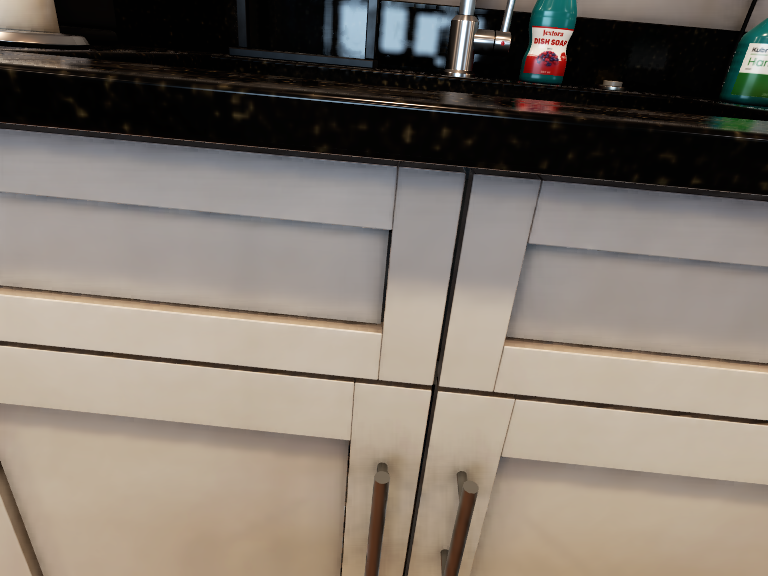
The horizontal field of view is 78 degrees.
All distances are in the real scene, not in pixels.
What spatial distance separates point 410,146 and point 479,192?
0.060m

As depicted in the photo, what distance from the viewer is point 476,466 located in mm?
374

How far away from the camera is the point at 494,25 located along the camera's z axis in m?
0.761

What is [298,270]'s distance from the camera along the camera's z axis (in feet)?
1.047

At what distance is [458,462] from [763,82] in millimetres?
616

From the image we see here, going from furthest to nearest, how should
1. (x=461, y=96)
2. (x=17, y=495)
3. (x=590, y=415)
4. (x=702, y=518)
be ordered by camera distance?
1. (x=17, y=495)
2. (x=702, y=518)
3. (x=590, y=415)
4. (x=461, y=96)

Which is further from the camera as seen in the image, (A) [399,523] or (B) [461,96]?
(A) [399,523]

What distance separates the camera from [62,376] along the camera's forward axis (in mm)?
360

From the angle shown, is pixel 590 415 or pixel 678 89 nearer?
pixel 590 415

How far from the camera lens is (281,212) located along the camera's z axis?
11.50 inches

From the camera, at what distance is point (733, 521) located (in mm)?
396

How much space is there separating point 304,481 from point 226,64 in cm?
59.7

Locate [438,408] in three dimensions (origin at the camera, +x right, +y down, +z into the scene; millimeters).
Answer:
(41, 90, 351)

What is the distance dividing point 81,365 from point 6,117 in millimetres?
184

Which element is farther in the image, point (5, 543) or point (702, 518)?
point (5, 543)

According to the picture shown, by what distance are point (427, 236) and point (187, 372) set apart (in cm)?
20.6

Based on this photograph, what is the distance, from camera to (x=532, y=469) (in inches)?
15.14

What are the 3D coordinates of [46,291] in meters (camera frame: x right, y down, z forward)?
(-0.243, 0.003, 0.340)

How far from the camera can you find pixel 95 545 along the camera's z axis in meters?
0.463

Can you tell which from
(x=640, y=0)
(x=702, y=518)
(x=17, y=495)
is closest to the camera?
(x=702, y=518)

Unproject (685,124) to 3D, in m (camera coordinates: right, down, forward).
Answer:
(0.154, -0.083, 0.241)

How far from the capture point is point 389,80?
0.691 m

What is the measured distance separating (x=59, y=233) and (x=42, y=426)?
0.186 m
